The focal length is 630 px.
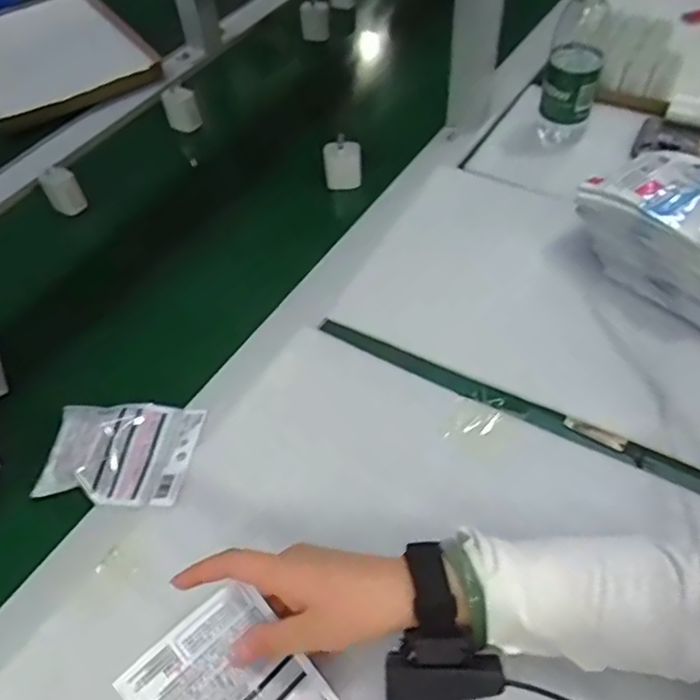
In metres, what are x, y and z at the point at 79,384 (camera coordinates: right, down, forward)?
(-0.344, 0.044, 0.789)

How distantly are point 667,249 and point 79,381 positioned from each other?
0.677 meters

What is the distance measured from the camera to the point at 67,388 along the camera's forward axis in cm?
79.0

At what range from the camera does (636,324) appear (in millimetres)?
615

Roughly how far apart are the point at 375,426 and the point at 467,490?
3.59 inches

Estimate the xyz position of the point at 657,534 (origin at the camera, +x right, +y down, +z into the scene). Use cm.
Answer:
(21.7, 13.0, 45.1)

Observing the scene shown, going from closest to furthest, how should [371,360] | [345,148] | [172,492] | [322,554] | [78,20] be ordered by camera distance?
[322,554], [172,492], [371,360], [345,148], [78,20]

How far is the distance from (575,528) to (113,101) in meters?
0.779

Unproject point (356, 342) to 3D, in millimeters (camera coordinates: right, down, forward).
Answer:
(6, -7, 594)

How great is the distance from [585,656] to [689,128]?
66.2 centimetres

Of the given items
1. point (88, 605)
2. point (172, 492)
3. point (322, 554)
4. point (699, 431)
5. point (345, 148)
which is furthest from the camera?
point (345, 148)

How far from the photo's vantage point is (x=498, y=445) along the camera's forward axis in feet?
1.656

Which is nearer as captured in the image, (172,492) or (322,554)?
(322,554)

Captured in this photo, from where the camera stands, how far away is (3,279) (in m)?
0.762

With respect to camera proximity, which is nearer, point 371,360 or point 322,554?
point 322,554

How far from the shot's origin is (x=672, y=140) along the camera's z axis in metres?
0.779

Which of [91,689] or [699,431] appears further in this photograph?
[699,431]

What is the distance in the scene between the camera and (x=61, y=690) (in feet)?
1.397

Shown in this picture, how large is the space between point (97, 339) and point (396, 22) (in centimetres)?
130.3

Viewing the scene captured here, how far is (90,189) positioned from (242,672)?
585mm

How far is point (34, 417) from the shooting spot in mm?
784

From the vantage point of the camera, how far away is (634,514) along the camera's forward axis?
1.511 ft

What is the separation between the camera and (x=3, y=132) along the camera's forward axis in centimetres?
81.6
